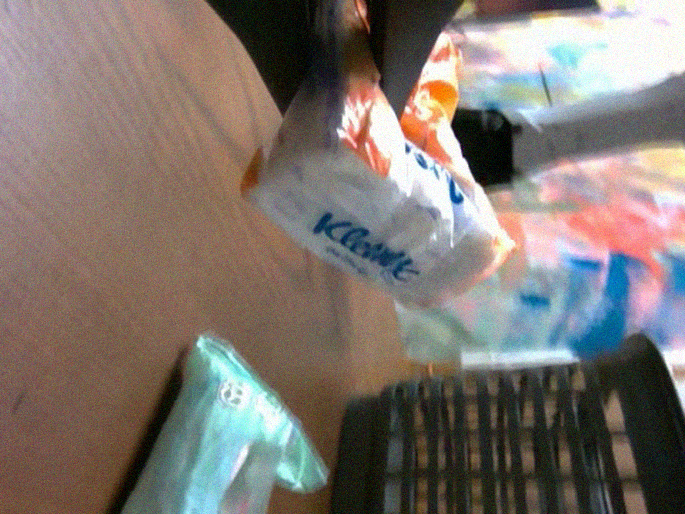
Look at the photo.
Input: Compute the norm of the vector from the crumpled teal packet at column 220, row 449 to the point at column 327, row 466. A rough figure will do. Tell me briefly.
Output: Around 10 in, point to point.
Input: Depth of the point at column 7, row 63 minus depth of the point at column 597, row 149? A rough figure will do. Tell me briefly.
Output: Close to -14 in.
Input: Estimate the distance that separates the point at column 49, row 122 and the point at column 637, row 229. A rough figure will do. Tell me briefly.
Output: Close to 42 in.
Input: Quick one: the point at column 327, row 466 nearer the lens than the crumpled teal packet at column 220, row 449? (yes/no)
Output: no
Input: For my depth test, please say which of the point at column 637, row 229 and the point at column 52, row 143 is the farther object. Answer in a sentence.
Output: The point at column 637, row 229, it's more distant.
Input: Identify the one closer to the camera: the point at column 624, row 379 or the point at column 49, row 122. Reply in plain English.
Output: The point at column 49, row 122, by the look of it.
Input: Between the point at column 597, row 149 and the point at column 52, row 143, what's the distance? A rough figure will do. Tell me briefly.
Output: Approximately 19 in.
